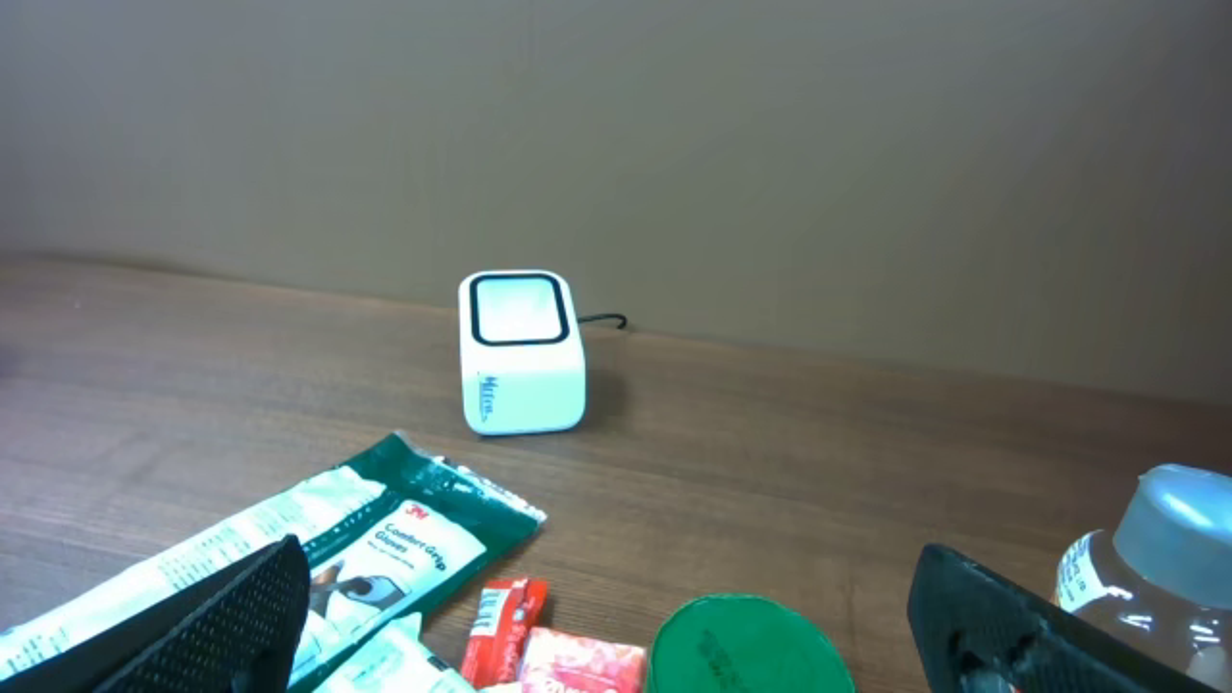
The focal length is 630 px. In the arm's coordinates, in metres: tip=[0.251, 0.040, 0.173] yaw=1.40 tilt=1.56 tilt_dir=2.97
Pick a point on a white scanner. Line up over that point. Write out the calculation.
White scanner: pixel (520, 357)
Spot straight below the gripper: below the picture
Offset right in the picture ≈ -0.060 m
Offset up in the picture ≈ 0.329 m
Picture right, in the arm's axes = (cos(yaw), sin(yaw)) = (cos(1.40), sin(1.40)) = (0.170, 0.985)
Picture up, in the arm's axes = (-sin(yaw), cos(yaw)) = (-0.985, 0.170)
Move = offset right · picture right + offset up · picture up = -0.060 · (0.170, 0.985) + 0.329 · (-0.985, 0.170) = (-0.334, -0.003) m
New position = tip + move = (0.251, 0.040) + (-0.334, -0.003) = (-0.083, 0.037) m
Distance to move = √((-0.334)² + (-0.003)²) = 0.334 m
Lined up already (within 0.02 m)? 0.334 ≥ 0.02, so no
